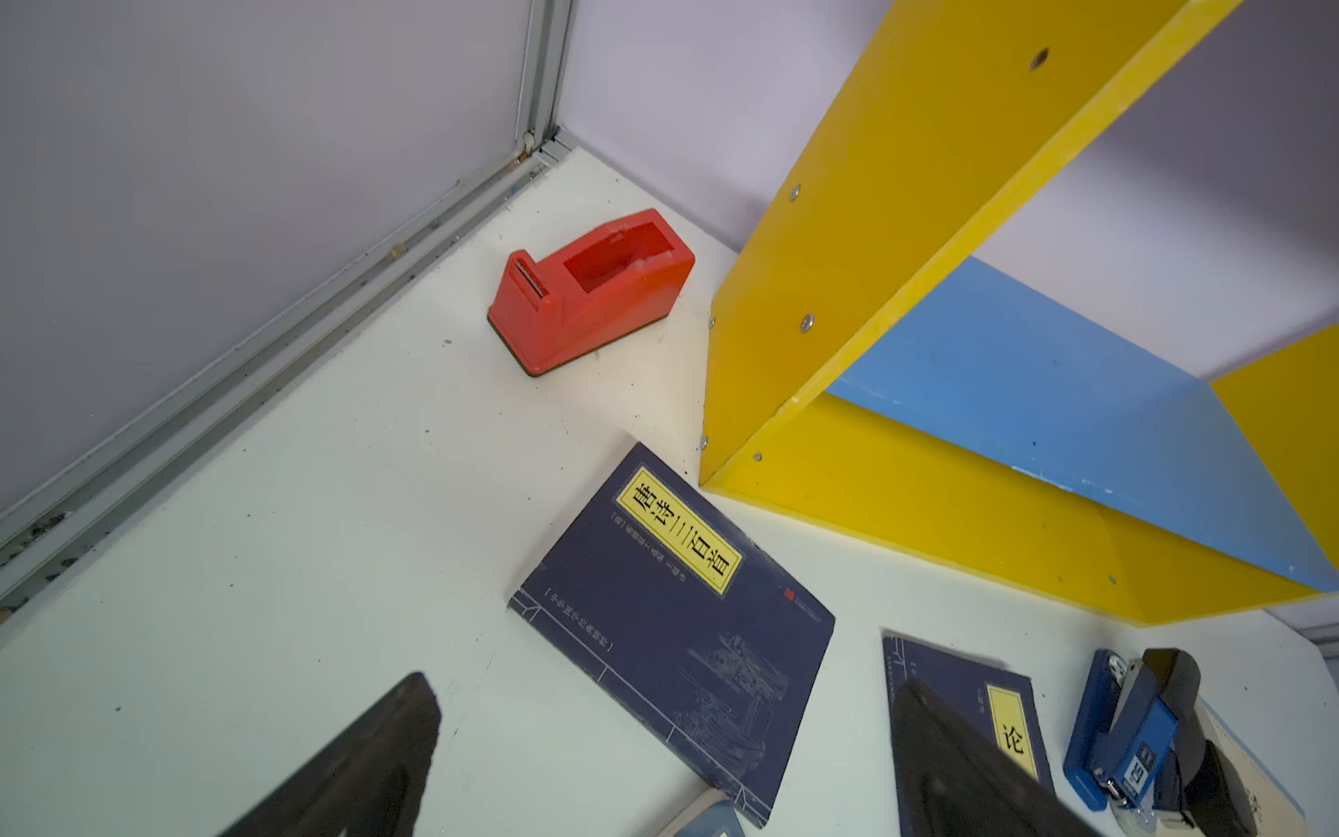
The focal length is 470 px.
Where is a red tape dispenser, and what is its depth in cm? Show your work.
Position in the image: (602, 289)
Edges: (494, 328), (682, 241)
Span in pixels = sqrt((682 - 494)**2 + (328 - 241)**2) = 207 px
Actual span ~ 16.2 cm
Depth = focal length * actual span / span in pixels = 470 * 16.2 / 207 = 36.8 cm
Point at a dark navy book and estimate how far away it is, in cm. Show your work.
Position in the image: (653, 594)
Edges: (573, 521), (799, 724)
Span in pixels = sqrt((799 - 573)**2 + (724 - 521)**2) = 304 px
Actual span ~ 19.0 cm
Depth = focal length * actual span / span in pixels = 470 * 19.0 / 304 = 29.4 cm
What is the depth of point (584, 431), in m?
0.352
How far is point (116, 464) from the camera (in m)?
0.247
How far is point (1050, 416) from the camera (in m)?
0.322
